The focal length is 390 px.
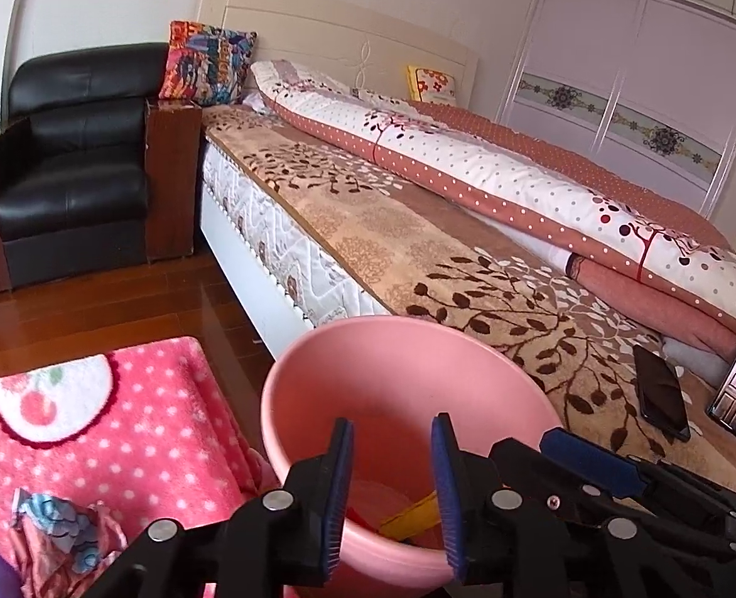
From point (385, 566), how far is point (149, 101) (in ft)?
5.230

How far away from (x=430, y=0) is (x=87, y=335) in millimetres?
2391

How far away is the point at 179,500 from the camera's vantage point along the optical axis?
0.186m

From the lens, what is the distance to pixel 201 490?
0.634 ft

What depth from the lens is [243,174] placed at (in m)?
0.879

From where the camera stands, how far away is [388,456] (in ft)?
1.313

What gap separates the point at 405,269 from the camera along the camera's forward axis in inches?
19.31

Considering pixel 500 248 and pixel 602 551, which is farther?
pixel 500 248

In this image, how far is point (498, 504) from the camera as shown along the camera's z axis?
2.83 inches

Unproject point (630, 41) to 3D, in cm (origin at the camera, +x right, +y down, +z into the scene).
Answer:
(171.7, -180.4, 172.0)

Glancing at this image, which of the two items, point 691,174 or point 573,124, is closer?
point 691,174

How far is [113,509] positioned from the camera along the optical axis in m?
0.169

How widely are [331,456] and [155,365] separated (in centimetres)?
22.0

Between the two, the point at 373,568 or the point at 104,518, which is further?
the point at 373,568

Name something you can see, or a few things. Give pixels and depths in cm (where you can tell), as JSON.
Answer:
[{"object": "black armchair", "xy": [76, 166]}, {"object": "crumpled patterned wrapper", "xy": [58, 533]}, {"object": "wooden floor", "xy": [76, 316], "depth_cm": 93.6}, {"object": "bed", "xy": [422, 228], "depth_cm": 58.9}, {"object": "pink dotted blanket", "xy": [139, 417], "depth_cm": 22.5}, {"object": "pink plastic bin", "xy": [328, 379], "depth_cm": 32.5}]

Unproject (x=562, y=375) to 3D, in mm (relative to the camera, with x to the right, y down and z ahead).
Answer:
(198, 76, 353)

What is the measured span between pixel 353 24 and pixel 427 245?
1.765m

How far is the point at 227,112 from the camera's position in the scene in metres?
1.280
